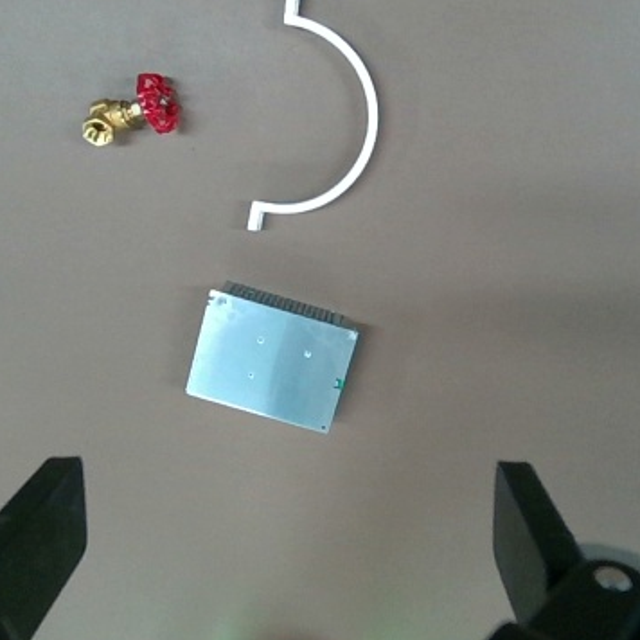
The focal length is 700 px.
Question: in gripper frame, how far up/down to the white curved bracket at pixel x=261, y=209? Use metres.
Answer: 0.047 metres up.

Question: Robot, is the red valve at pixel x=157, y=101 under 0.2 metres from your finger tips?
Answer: No.

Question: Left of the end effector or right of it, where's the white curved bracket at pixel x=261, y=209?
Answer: Left.

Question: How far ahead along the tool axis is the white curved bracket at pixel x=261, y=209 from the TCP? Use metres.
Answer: 0.428 metres.

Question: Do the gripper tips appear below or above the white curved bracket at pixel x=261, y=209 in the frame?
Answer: Below.

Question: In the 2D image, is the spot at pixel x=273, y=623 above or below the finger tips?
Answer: Below.

